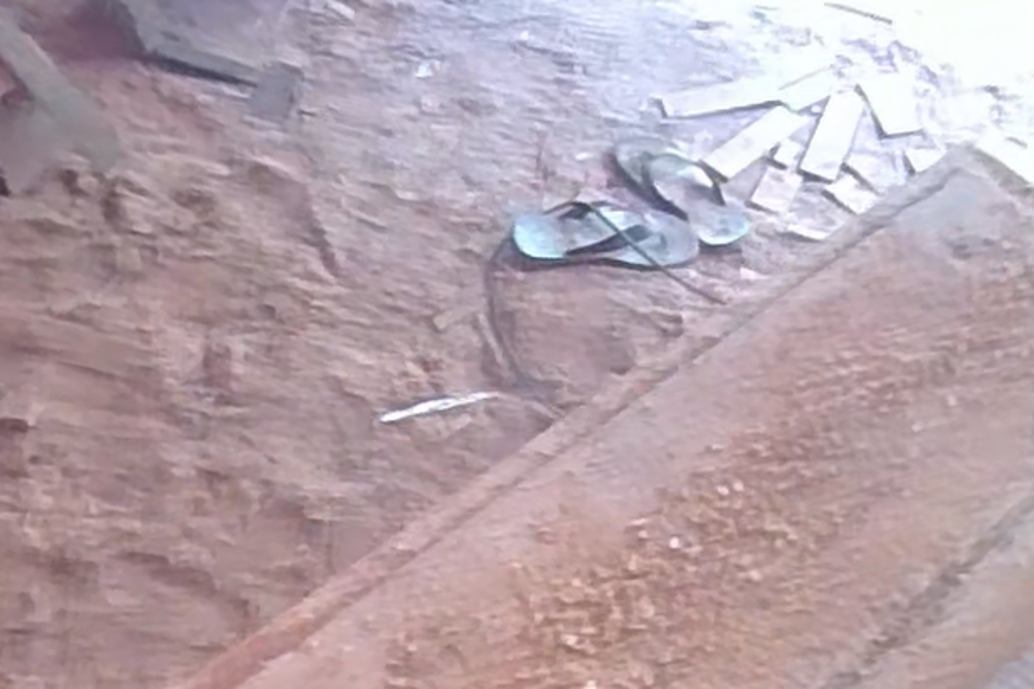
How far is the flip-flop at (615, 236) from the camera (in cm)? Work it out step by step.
Endpoints: (510, 231), (699, 243)
Actual size ≈ 27.1 cm
Size in the image = √((699 − 510)² + (243 − 231)²) = 189 px
Focal length ≈ 1110 px
Depth = focal length × actual size ÷ size in the image = 1110 × 27.1 ÷ 189 = 159.2 cm
